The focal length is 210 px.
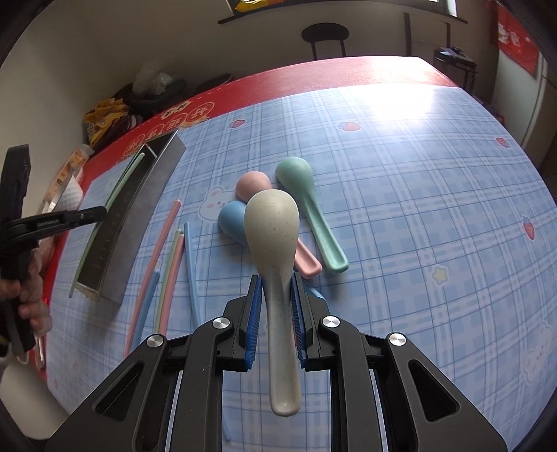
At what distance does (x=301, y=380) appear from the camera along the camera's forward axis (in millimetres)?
130

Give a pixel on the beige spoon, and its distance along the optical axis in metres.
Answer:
[273,229], 0.126 metres

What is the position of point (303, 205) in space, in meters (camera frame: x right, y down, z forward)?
(0.026, -0.023, 0.196)

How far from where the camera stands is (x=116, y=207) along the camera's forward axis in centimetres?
28.0

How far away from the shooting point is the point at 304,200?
0.20 metres

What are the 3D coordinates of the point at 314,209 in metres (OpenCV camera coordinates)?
(0.036, -0.020, 0.191)

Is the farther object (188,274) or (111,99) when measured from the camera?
(111,99)

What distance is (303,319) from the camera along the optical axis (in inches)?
3.27

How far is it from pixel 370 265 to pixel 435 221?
8.0 centimetres

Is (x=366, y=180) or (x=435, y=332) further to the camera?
(x=366, y=180)

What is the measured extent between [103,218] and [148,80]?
1.05 m

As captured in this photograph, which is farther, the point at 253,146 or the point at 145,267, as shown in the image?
the point at 253,146

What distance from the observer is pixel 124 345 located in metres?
0.18

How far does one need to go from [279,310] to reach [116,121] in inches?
40.93

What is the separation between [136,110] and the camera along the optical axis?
2.624 feet

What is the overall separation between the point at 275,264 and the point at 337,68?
0.47 metres

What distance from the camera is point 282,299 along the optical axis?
0.383 feet

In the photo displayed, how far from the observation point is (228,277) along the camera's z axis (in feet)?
0.62

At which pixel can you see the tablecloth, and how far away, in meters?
(417, 208), 0.169 meters
